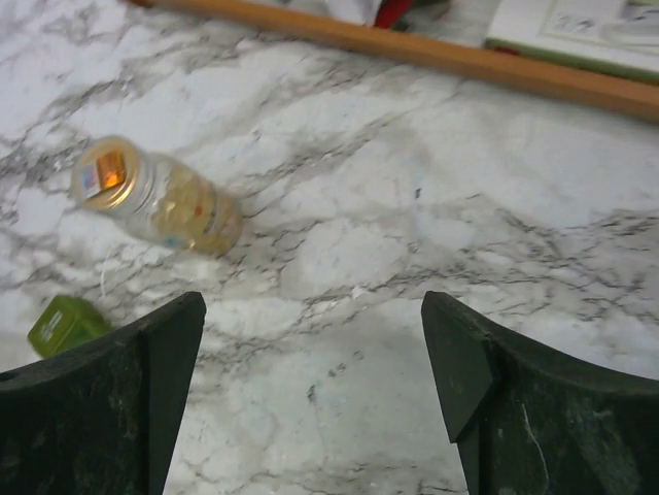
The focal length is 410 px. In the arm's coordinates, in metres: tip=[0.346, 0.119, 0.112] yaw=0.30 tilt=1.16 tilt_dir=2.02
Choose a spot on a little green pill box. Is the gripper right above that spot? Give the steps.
Little green pill box: at (69, 322)
Spot straight below the gripper: (367, 319)
Offset right in the picture ~ -0.196 m
Offset up in the picture ~ 0.001 m
Picture right, in the arm's axes = (cos(yaw), sin(yaw)) = (cos(0.30), sin(0.30)) = (0.955, 0.296)
Picture up, in the arm's axes = (-sin(yaw), cos(yaw)) = (-0.296, 0.955)
Move = offset right * picture right + offset up * picture up = -0.196 * (0.955, 0.296) + 0.001 * (-0.296, 0.955) = (-0.187, -0.057) m
Goal = tip + move = (0.346, 0.119) + (-0.187, -0.057) = (0.159, 0.062) m
Length of the move = sqrt((-0.187)**2 + (-0.057)**2) = 0.195 m
Lined up (within 0.02 m)? 0.195 >= 0.02, so no
